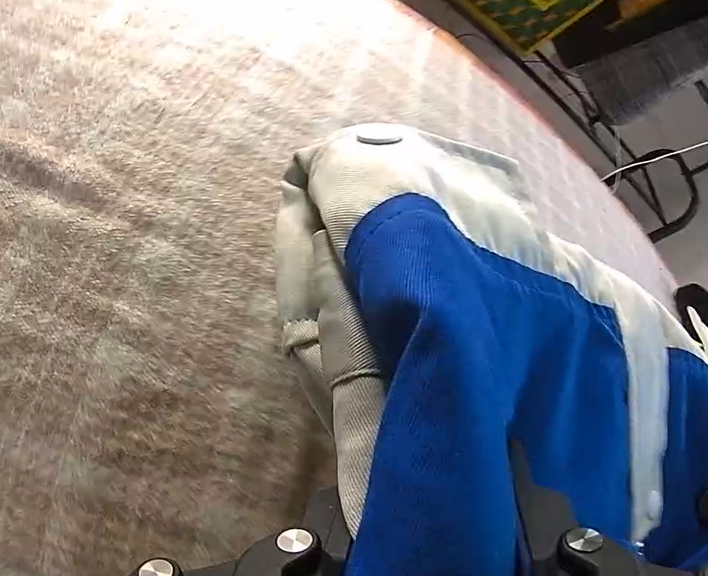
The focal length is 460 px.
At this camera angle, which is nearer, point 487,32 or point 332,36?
point 332,36

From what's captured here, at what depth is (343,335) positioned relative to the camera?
11.3cm

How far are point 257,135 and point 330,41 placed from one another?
5.27 inches

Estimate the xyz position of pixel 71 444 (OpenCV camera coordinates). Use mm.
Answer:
(-99, 49, 132)

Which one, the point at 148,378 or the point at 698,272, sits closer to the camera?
the point at 148,378

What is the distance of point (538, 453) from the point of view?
130 millimetres

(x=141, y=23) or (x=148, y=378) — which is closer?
(x=148, y=378)

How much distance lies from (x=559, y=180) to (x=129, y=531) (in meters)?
0.468

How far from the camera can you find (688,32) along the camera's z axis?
661 millimetres

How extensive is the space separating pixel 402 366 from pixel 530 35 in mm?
1003

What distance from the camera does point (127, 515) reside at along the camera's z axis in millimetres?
131

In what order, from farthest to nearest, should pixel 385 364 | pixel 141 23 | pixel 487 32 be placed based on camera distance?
1. pixel 487 32
2. pixel 141 23
3. pixel 385 364

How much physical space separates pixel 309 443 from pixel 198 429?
47mm

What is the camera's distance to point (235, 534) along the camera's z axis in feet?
0.487

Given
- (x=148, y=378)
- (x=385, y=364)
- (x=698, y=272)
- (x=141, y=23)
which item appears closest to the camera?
(x=385, y=364)

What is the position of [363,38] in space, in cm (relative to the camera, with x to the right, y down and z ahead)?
(0.0, -20.4, 34.4)

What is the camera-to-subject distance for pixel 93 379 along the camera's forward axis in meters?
0.146

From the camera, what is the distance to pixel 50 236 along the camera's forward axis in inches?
6.15

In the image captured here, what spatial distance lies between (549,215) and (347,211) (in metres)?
0.322

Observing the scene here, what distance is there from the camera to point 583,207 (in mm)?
455

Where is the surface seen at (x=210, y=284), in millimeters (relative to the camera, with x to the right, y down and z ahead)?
(-60, -2, 189)

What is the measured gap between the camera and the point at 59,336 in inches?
5.70

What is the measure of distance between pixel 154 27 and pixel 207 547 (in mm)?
269
